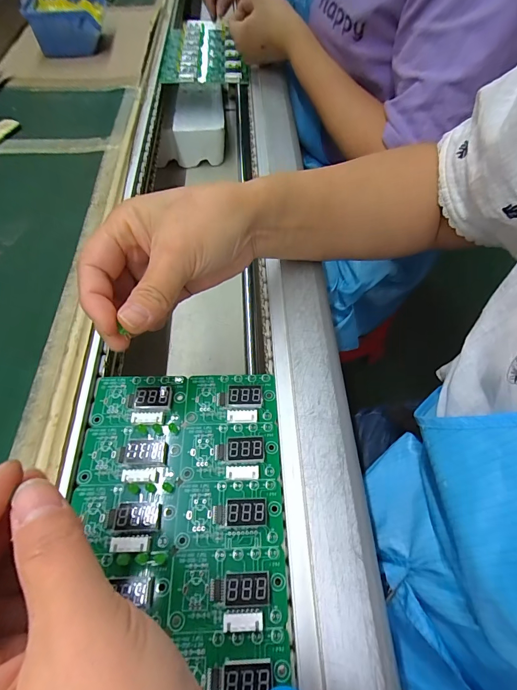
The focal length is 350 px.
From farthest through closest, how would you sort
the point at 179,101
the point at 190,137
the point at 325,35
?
the point at 179,101, the point at 190,137, the point at 325,35

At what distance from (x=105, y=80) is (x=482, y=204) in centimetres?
51.4

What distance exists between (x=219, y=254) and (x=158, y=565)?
0.591ft

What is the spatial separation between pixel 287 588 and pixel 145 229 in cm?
21.8

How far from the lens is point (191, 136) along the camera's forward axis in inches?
21.28

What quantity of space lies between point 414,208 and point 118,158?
30.0cm

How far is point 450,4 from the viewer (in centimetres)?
30.9

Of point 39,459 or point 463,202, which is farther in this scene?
point 463,202

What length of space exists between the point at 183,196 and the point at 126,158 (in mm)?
229

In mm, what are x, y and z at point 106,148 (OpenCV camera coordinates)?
(-163, -211, 381)

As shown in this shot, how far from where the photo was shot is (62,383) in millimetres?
232

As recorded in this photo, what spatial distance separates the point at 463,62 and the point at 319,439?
364 millimetres

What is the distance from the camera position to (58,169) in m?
0.38

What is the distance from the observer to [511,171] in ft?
0.71

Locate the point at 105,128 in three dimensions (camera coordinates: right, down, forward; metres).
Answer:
(-0.174, -0.246, 0.404)

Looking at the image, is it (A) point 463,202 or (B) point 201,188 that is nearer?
(B) point 201,188

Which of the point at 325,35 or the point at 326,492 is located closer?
the point at 326,492

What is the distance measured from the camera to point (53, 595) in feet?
0.34

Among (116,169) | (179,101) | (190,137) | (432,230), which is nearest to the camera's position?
(432,230)

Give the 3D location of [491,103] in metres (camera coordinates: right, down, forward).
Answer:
(0.150, -0.155, 0.224)

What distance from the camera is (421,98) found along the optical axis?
34.9 cm

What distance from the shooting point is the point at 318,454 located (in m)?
0.21

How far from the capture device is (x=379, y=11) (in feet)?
1.21
